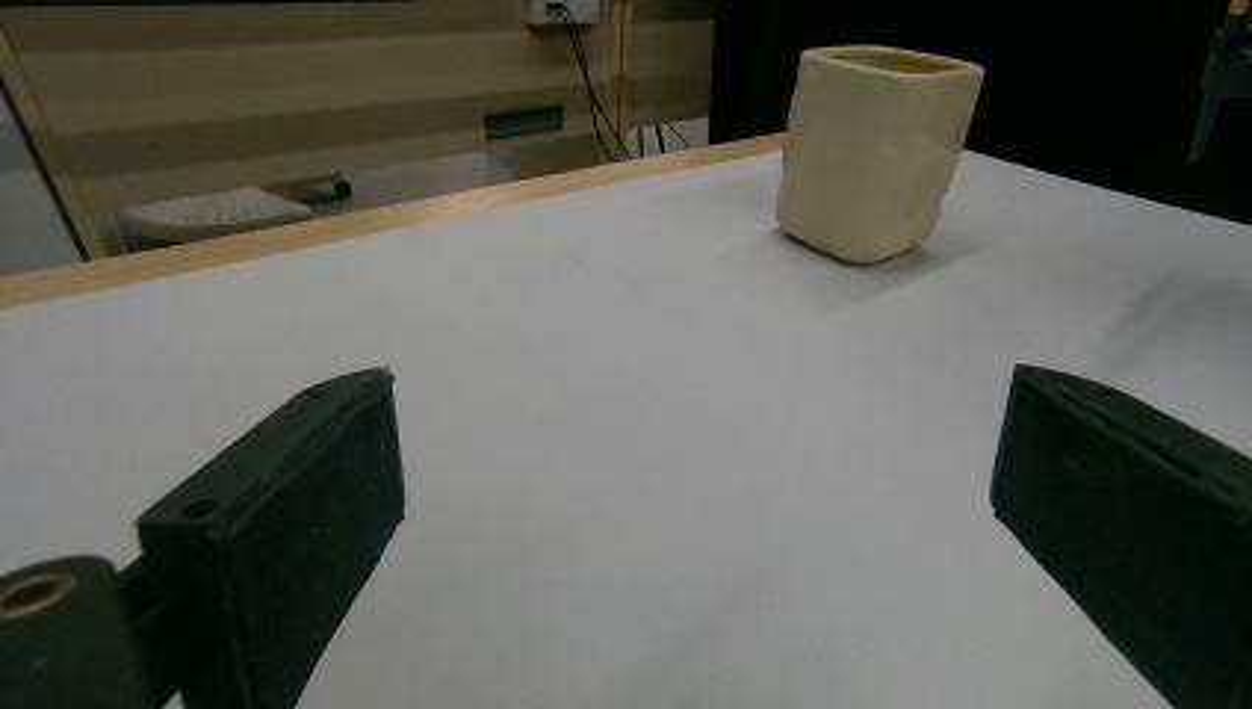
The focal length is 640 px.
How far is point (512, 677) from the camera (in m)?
0.165
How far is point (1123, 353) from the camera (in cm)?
31.0
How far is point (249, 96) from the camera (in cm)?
119.3
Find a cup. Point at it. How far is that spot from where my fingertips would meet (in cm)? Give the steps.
Where the fingertips would meet: pixel (681, 397), depth: about 11.4 cm
Cup: pixel (878, 152), depth: about 33.7 cm
Ahead = object depth - fingertip depth = 33.7 - 11.4 = 22.3 cm
Right of the fingertips: about 12.3 cm
Down from the fingertips: about -11.4 cm
Straight-line distance = sqrt(ahead^2 + right^2 + down^2) = sqrt(22.3^2 + 12.3^2 + (-11.4)^2) = 27.9 cm
